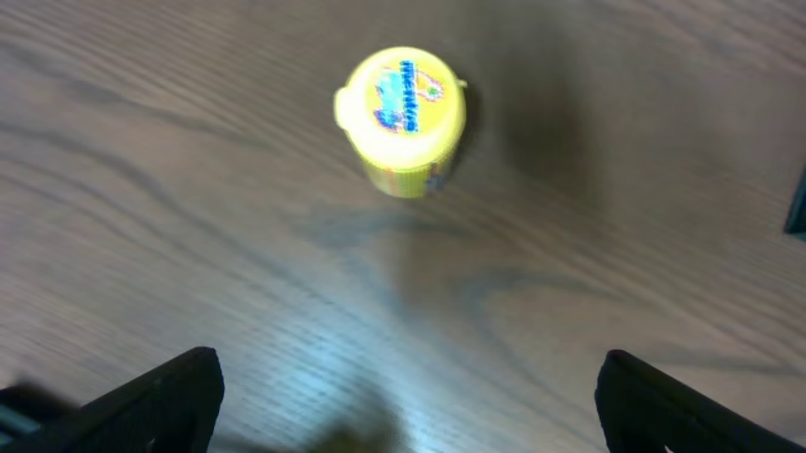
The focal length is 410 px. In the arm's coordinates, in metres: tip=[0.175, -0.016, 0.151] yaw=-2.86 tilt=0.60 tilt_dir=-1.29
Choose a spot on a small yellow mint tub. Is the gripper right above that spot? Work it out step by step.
Small yellow mint tub: pixel (401, 96)
Spot straight below the gripper: (403, 317)
Error right in the image ≈ -0.002 m
Error up in the image ≈ 0.102 m
Image right, in the arm's axes = (cos(yaw), sin(yaw)) = (cos(-2.86), sin(-2.86)) = (-0.961, -0.278)
Image up, in the arm's axes = (-sin(yaw), cos(yaw)) = (0.278, -0.961)
Move = error right × image right + error up × image up = -0.002 × (-0.961, -0.278) + 0.102 × (0.278, -0.961) = (0.030, -0.097) m
New position = tip + move = (0.175, -0.016) + (0.030, -0.097) = (0.205, -0.113) m
Length of the move = √(0.030² + (-0.097)²) = 0.102 m
Lined up (within 0.02 m)? 0.102 ≥ 0.02, so no
